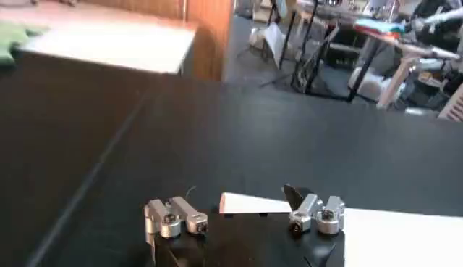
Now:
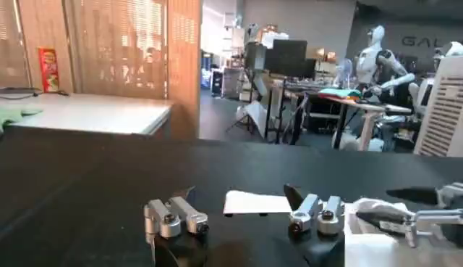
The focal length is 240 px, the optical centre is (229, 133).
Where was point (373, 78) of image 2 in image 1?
[418, 9]
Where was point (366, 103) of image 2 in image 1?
[409, 43]
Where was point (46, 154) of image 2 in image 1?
[70, 99]
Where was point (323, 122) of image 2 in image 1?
[342, 55]
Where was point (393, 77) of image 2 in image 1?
[440, 9]
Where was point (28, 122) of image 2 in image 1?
[35, 46]
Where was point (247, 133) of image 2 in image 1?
[260, 61]
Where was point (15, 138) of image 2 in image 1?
[26, 70]
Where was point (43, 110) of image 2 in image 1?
[49, 28]
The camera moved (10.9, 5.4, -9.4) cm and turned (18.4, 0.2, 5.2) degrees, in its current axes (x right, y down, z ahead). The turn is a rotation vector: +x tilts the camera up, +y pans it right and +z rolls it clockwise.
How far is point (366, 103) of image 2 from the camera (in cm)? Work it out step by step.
Same point in image 1: (409, 43)
Lens distortion: small
Without the rotation = (409, 43) rotated by (-18.4, -0.2, -5.2) degrees = (390, 110)
Parallax in x = 390 - 366 = 24 px
Pixels from centre = 390 - 229 = 161 px
Depth = (focal length * move right - pixels from centre * move ahead) / parallax = (240 * 10.9 - 161 * (-9.4)) / 24 = (2616 - (-1513.4)) / 24 = 4129.4 / 24 = 172.1 cm
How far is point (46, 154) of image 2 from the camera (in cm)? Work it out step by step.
Same point in image 1: (70, 99)
Lens distortion: small
Without the rotation = (70, 99) rotated by (-18.4, -0.2, -5.2) degrees = (67, 192)
Parallax in y = 192 - 154 = 38 px
Pixels from centre = 192 - 133 = 59 px
Depth = (focal length * move down - pixels from centre * move ahead) / parallax = (240 * 5.4 - 59 * (-9.4)) / 38 = (1296 - (-554.6)) / 38 = 1850.6 / 38 = 48.7 cm
